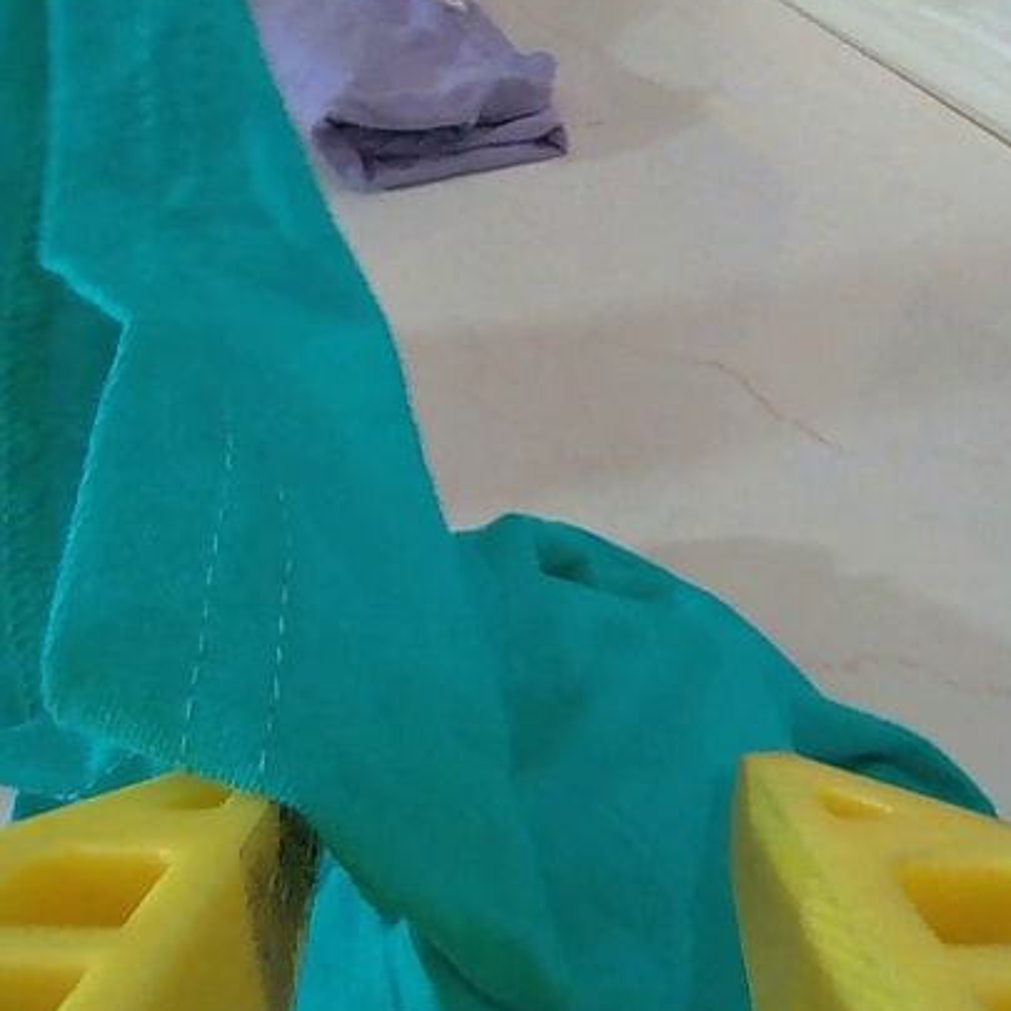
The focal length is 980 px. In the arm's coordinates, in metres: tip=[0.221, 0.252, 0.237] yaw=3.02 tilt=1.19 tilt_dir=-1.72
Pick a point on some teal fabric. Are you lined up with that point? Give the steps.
Teal fabric: pixel (183, 557)
Spot straight below the gripper: below the image
Gap right in the image ≈ -0.030 m
Gap up in the image ≈ 0.008 m
Image right, in the arm's axes = (cos(yaw), sin(yaw)) = (cos(3.02), sin(3.02)) = (-0.993, 0.121)
Image up, in the arm's axes = (-sin(yaw), cos(yaw)) = (-0.121, -0.993)
Move = gap right × image right + gap up × image up = -0.030 × (-0.993, 0.121) + 0.008 × (-0.121, -0.993) = (0.029, -0.012) m
Target = tip + move = (0.221, 0.252) + (0.029, -0.012) = (0.250, 0.240) m
Distance to move = √(0.029² + (-0.012)²) = 0.031 m
Lined up (within 0.02 m)? 0.031 ≥ 0.02, so no
